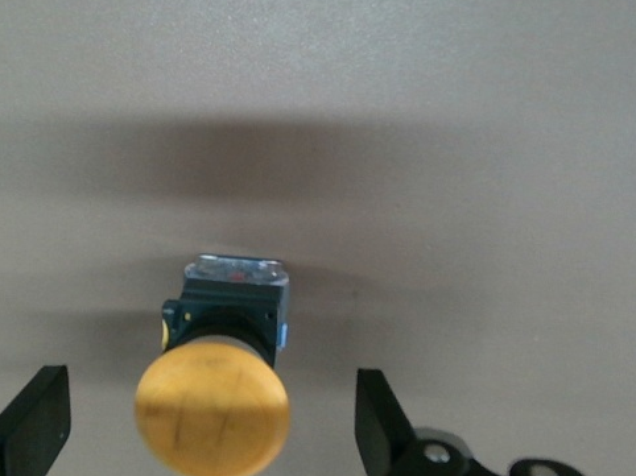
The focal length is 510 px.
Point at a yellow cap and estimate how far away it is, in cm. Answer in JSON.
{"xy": [211, 408], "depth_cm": 12.1}
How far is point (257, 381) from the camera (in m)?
0.12
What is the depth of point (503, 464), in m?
0.21
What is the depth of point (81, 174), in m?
0.19
